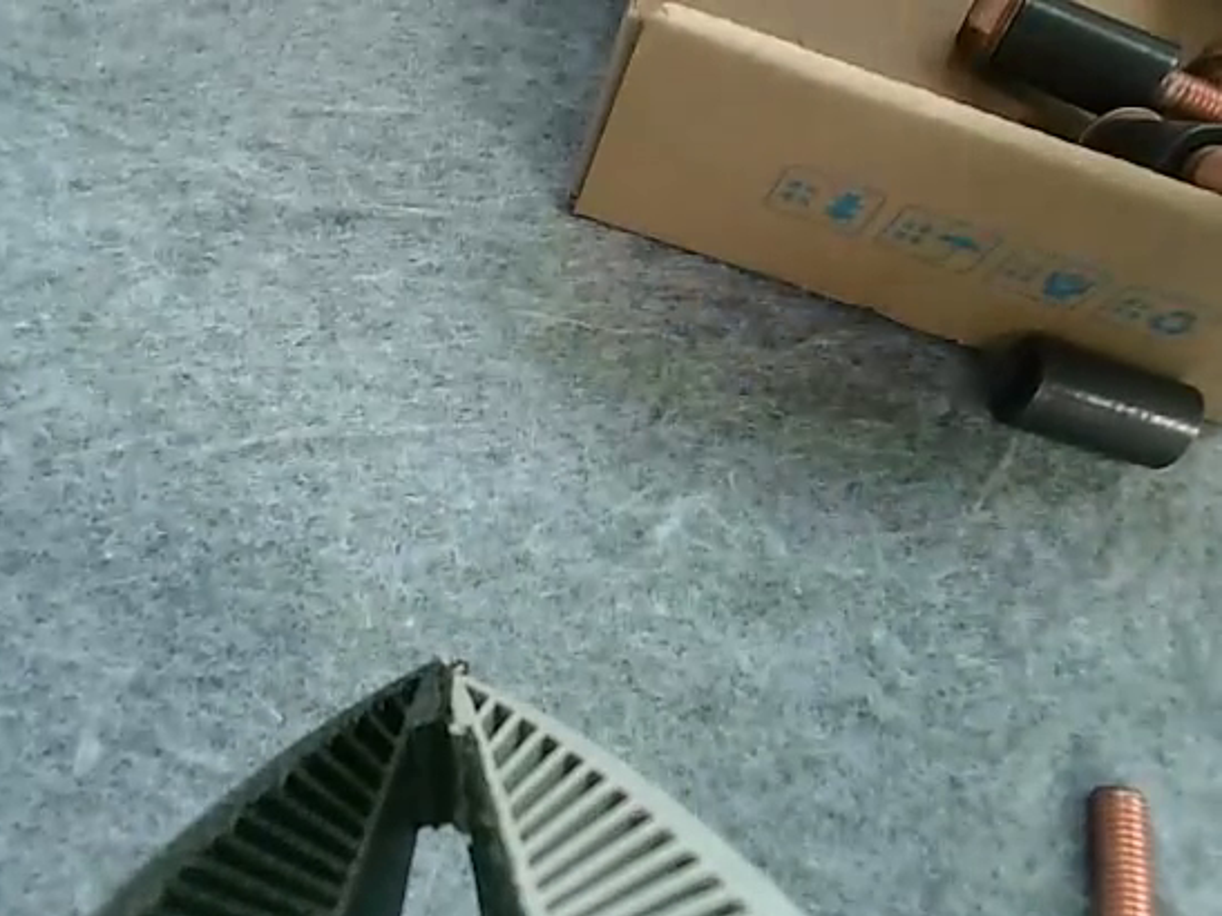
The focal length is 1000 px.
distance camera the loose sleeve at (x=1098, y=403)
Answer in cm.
19.2cm.

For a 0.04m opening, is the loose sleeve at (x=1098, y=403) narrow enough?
Yep.

